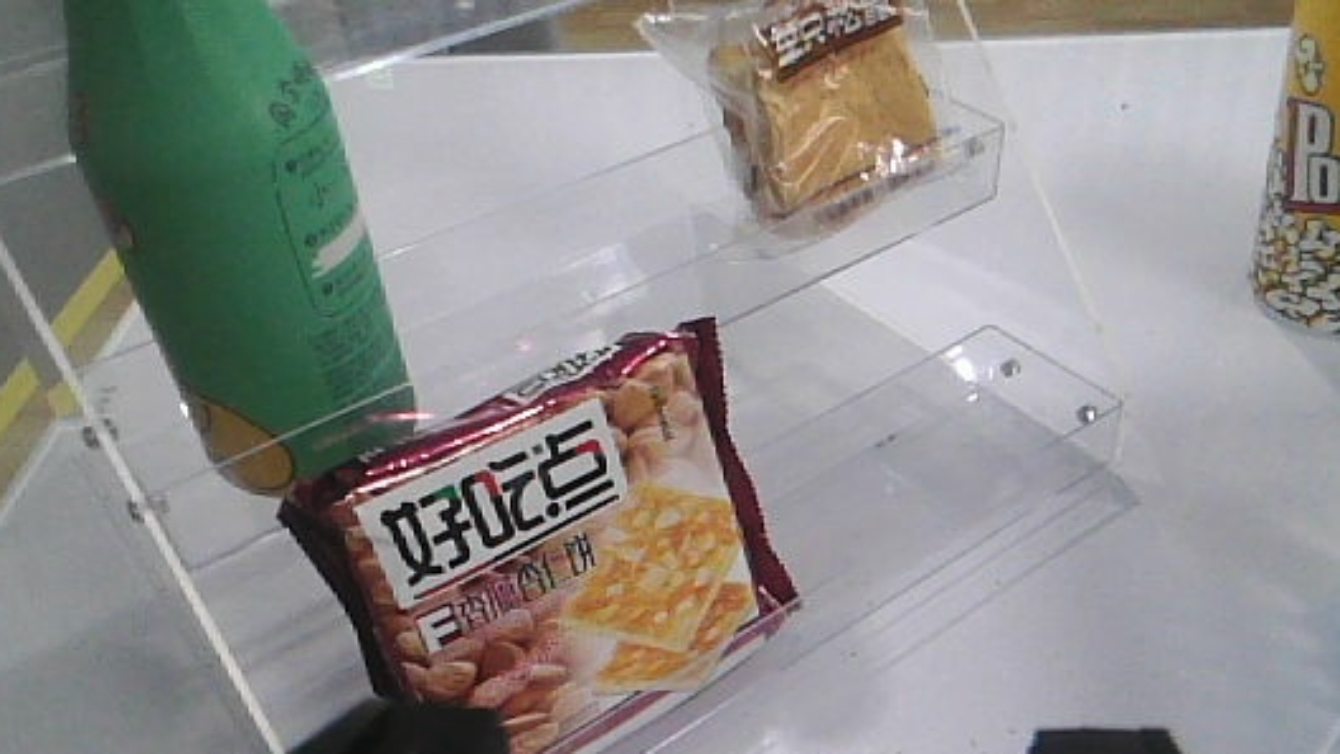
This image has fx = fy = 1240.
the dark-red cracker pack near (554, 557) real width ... 13.8 cm.
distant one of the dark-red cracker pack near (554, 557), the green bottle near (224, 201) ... The dark-red cracker pack.
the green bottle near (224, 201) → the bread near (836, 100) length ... 22.8 cm.
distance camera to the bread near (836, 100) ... 46.2 cm.
